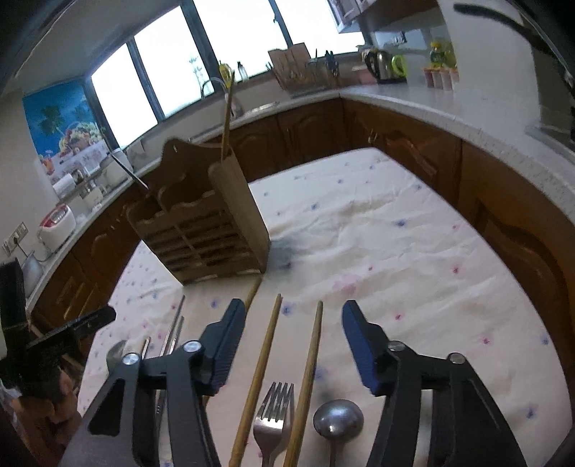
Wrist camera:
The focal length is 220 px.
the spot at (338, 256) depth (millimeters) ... 250
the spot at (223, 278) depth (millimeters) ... 284
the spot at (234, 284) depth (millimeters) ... 269
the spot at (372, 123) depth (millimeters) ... 674
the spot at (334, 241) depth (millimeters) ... 269
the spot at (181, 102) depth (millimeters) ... 1489
